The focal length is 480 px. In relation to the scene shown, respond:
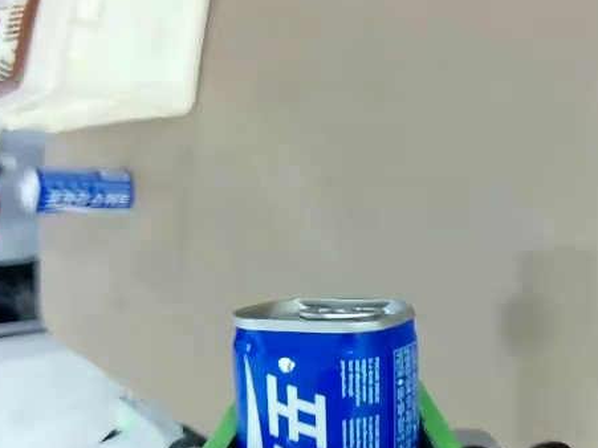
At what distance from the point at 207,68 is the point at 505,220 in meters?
0.346

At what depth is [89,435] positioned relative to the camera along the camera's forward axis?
1.780 metres

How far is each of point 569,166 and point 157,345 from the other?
47.2cm

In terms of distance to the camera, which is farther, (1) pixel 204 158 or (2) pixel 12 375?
(2) pixel 12 375

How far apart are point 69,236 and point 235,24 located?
42.0 centimetres

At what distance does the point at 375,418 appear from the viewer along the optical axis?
0.314 feet

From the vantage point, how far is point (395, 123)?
35.6 cm

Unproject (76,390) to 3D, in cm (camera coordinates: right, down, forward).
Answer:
(-92.9, 65.9, 172.3)

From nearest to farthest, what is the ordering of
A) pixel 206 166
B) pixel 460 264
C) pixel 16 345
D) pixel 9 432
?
pixel 460 264, pixel 206 166, pixel 9 432, pixel 16 345

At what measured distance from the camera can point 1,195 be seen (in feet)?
5.457

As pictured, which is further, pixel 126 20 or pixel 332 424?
pixel 126 20

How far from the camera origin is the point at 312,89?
40.5 centimetres

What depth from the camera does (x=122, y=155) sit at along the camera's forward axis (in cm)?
58.4

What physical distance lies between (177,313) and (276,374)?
43.8cm

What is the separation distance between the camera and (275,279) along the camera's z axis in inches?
16.77

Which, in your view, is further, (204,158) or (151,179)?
(151,179)

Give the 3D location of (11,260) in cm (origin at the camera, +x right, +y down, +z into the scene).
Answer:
(-147.1, 15.5, 211.3)

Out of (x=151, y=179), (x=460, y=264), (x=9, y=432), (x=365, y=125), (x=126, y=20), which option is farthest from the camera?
(x=9, y=432)

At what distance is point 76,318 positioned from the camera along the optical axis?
66.9 centimetres

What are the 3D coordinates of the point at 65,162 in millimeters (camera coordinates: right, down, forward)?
(-372, -103, 693)

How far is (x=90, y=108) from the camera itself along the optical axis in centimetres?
48.0

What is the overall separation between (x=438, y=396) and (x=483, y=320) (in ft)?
0.230

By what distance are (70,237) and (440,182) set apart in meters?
0.570
